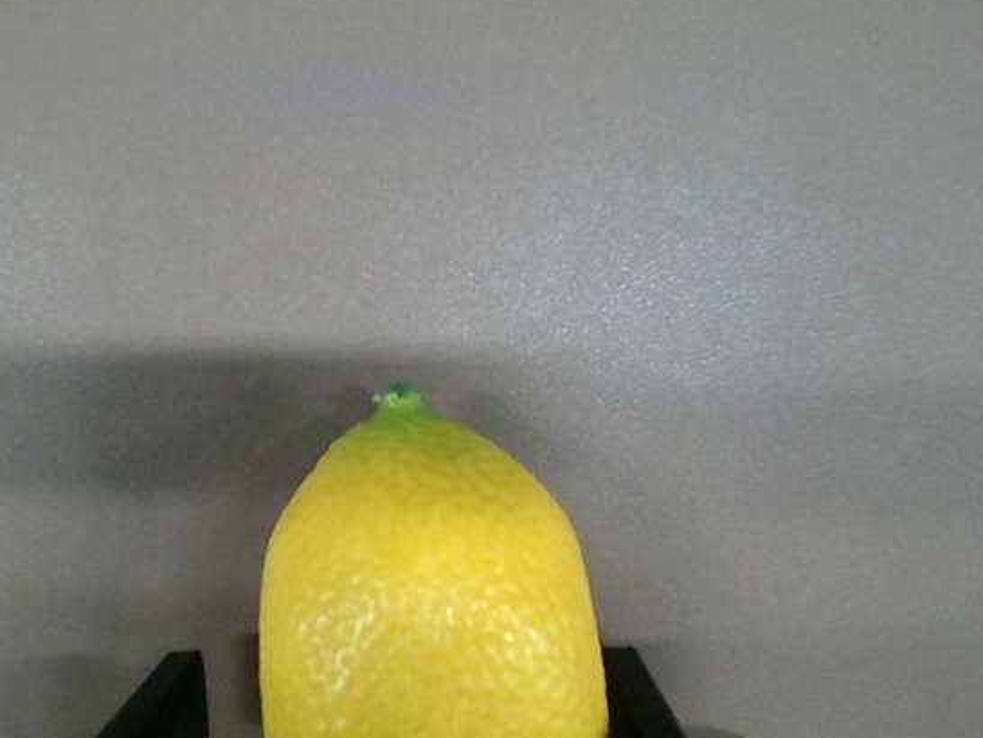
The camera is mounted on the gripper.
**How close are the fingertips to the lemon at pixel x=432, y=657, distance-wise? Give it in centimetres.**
7.1 cm

